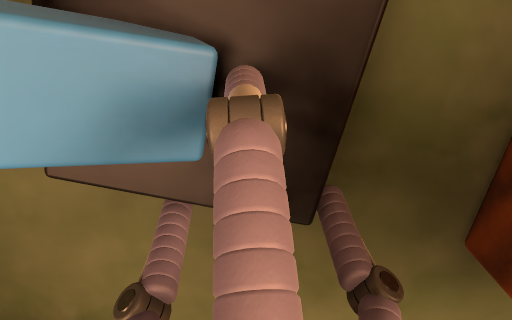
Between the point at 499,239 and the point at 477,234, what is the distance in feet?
0.05

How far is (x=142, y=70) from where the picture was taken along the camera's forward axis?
0.290 feet

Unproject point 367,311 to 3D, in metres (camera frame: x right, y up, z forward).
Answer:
(0.037, -0.050, 0.104)

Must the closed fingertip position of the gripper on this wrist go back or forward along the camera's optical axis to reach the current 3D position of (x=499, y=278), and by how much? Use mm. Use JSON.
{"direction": "forward", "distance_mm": 28}

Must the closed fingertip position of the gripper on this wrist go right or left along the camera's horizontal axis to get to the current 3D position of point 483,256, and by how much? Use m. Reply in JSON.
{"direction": "right", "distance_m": 0.127}

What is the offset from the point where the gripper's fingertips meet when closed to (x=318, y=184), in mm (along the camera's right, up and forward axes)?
(29, -3, 0)

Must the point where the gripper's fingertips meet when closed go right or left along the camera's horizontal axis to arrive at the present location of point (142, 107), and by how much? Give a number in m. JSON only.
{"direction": "left", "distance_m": 0.032}

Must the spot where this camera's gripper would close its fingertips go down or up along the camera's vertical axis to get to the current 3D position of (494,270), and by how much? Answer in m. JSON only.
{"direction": "down", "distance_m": 0.050}

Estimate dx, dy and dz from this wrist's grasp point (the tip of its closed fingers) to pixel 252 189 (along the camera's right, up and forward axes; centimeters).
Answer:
(0.1, 0.3, -8.0)

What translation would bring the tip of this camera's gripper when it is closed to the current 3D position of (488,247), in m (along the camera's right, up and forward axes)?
(0.128, -0.040, 0.037)

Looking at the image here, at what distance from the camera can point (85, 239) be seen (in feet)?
0.65

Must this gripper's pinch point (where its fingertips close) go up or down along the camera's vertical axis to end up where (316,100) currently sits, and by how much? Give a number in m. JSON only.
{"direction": "up", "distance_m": 0.030}

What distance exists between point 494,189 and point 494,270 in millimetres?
42

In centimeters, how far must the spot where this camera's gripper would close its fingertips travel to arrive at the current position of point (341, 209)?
4.1

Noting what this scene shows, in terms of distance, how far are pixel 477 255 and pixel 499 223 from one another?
0.98 inches

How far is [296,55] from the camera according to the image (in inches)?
4.40

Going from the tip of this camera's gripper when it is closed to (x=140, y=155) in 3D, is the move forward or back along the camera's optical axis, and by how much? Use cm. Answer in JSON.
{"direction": "back", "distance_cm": 3.3}

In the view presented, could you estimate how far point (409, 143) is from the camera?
16.7cm

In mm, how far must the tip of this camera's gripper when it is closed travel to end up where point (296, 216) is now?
28

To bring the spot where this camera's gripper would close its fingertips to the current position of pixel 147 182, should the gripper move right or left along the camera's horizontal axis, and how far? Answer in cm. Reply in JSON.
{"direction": "left", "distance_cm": 4.4}
